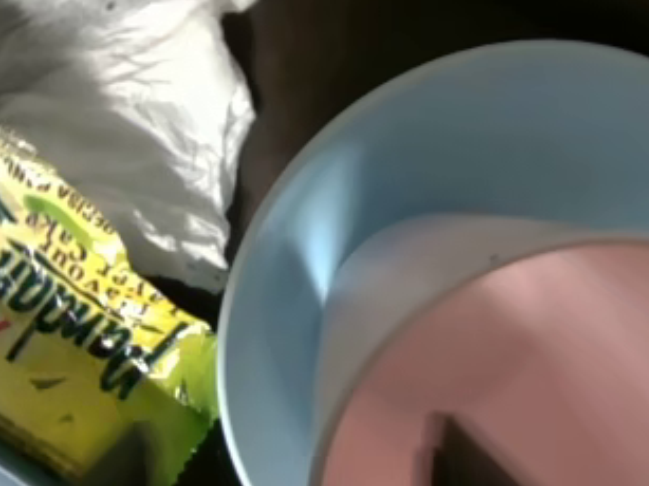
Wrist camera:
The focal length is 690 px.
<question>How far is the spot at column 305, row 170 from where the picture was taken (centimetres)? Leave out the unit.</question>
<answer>12.2</answer>
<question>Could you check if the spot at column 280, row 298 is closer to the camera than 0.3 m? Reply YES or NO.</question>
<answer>YES.</answer>
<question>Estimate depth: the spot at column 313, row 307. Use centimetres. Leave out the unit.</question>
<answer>13.0</answer>
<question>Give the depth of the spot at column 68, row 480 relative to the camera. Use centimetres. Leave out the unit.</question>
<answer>13.3</answer>
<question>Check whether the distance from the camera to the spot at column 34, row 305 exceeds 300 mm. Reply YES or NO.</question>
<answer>NO.</answer>
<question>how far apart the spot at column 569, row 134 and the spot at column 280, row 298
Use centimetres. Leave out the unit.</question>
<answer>6.2</answer>
